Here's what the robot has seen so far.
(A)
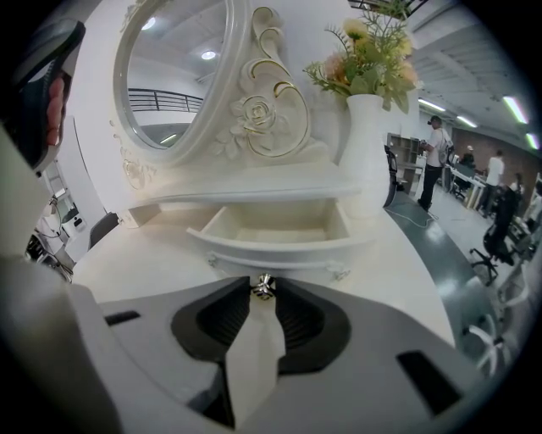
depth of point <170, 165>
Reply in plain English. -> Depth: 29.9 cm.
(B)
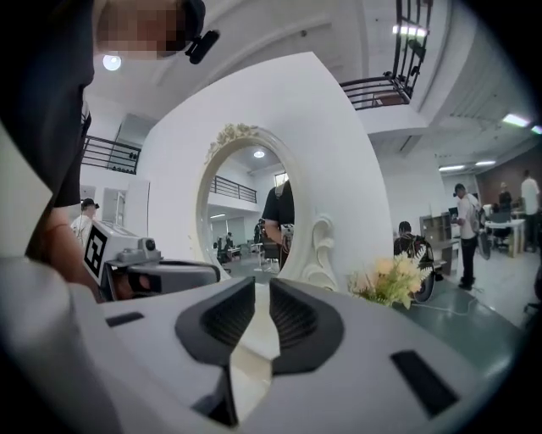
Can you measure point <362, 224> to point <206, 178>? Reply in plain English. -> I get 63.1 cm.
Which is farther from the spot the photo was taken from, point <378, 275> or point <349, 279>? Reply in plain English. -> I'd go with point <349, 279>.
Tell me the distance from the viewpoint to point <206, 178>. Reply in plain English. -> Roughly 55.5 cm from the viewpoint.
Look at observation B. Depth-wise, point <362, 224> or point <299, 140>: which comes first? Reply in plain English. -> Should be point <362, 224>.
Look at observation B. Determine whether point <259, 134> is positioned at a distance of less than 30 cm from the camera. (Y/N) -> N
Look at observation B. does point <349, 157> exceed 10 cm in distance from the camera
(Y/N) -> Y
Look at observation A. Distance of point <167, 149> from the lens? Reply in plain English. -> 27.4 cm or so.
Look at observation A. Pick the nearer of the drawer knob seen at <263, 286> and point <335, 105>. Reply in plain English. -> The drawer knob seen at <263, 286> sits closer.
